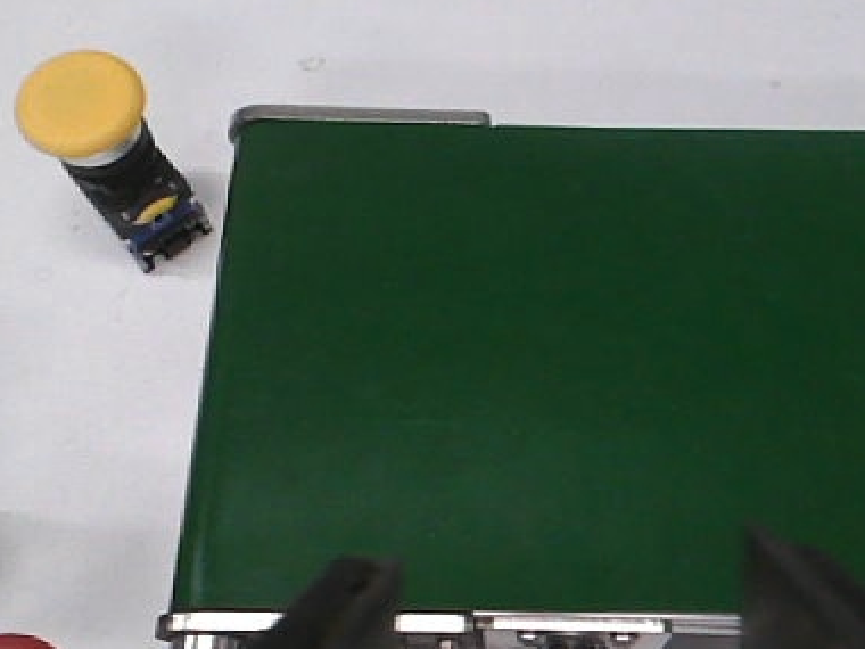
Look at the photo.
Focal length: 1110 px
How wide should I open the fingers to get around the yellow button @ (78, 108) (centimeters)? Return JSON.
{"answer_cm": 3.7}
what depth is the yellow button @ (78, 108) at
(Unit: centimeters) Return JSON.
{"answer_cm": 33.7}
